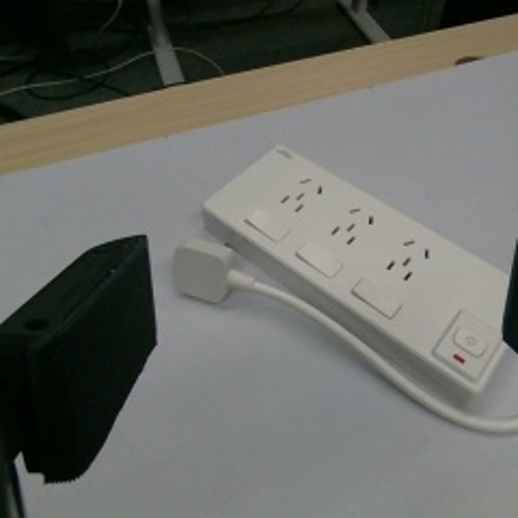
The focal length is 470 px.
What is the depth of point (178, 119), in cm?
44.7
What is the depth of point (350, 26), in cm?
177.5
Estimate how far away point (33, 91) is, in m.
1.504
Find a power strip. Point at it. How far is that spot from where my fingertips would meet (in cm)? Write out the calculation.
Where the fingertips would meet: at (341, 267), depth: about 11.2 cm
Power strip: at (413, 294), depth: about 28.6 cm
Ahead = object depth - fingertip depth = 28.6 - 11.2 = 17.4 cm
Right of the fingertips: about 5.9 cm
Down from the fingertips: about 1.9 cm
Straight-line distance = sqrt(ahead^2 + right^2 + down^2) = sqrt(17.4^2 + 5.9^2 + 1.9^2) = 18.5 cm
